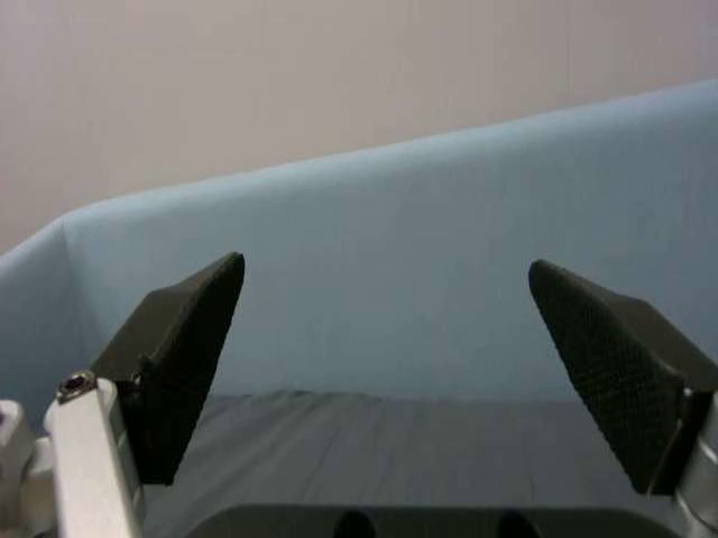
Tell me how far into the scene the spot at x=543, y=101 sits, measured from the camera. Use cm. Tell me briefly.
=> The camera is separated from the spot at x=543, y=101 by 69.1 cm.
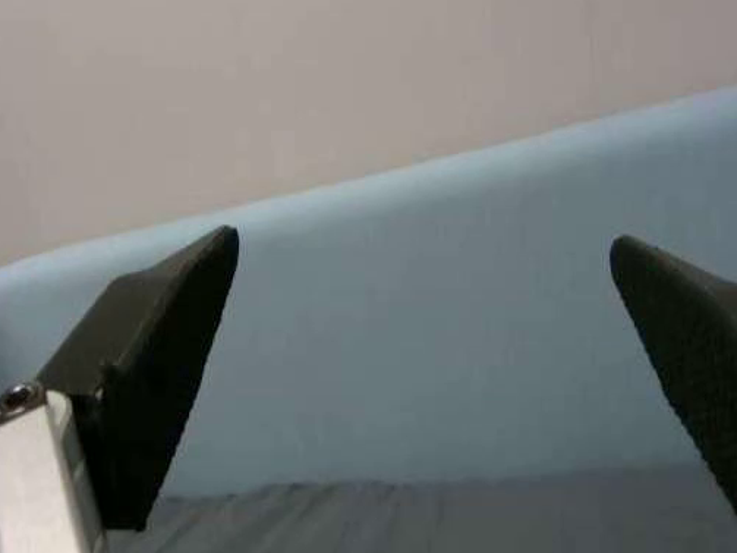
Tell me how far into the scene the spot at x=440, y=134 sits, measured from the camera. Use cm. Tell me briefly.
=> The camera is separated from the spot at x=440, y=134 by 79.2 cm.
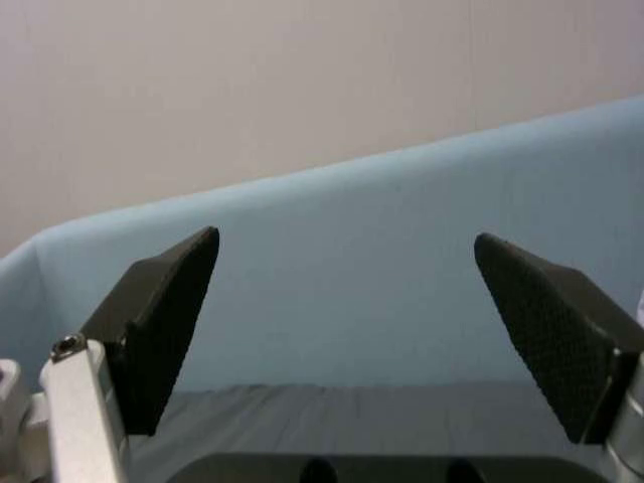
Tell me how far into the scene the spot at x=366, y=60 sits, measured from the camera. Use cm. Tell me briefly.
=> The camera is separated from the spot at x=366, y=60 by 75.7 cm.
